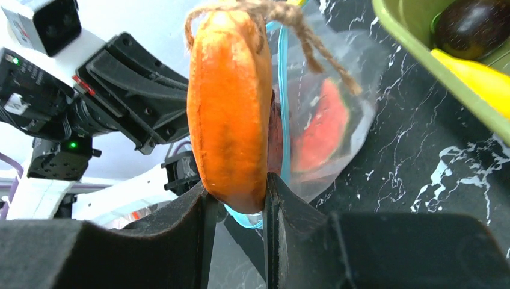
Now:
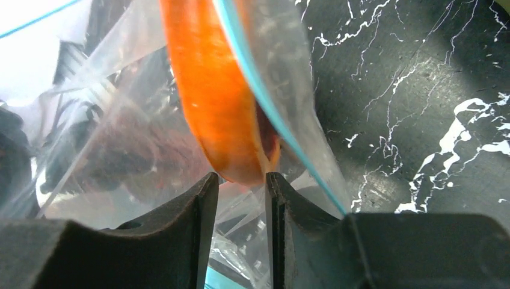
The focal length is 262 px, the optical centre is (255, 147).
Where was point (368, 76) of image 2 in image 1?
[381, 131]
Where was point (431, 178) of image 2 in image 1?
[426, 203]
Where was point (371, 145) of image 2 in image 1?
[383, 178]
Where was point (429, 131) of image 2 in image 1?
[422, 169]
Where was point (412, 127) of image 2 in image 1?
[411, 166]
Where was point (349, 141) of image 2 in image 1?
[368, 175]
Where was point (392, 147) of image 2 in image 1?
[398, 179]
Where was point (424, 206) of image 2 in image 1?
hidden
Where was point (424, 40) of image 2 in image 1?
[417, 108]
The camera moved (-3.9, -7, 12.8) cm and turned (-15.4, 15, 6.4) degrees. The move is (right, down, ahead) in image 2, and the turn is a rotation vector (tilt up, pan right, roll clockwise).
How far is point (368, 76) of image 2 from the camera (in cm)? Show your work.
Same point in image 1: (381, 131)
Lens distortion: small
Corrected for the turn = (381, 131) rotated by (15.4, -15, -6.4) degrees = (303, 52)
Shift in x = 303 - 368 = -65 px
Pixels from centre = 303 - 255 = 48 px
Depth = (focal length * move right - pixels from centre * move ahead) / shift = (262 * (-3.9) - 48 * 12.8) / (-65) = (-1021.8 - 614.4) / (-65) = -1636.2 / (-65) = 25.2 cm
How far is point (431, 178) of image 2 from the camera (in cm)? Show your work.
Same point in image 1: (426, 203)
Lens distortion: small
Corrected for the turn = (426, 203) rotated by (15.4, -15, -6.4) degrees = (340, 116)
Shift in x = 340 - 431 = -91 px
Pixels from centre = 340 - 255 = 85 px
Depth = (focal length * move right - pixels from centre * move ahead) / shift = (262 * (-3.9) - 85 * 12.8) / (-91) = (-1021.8 - 1088) / (-91) = -2109.8 / (-91) = 23.2 cm
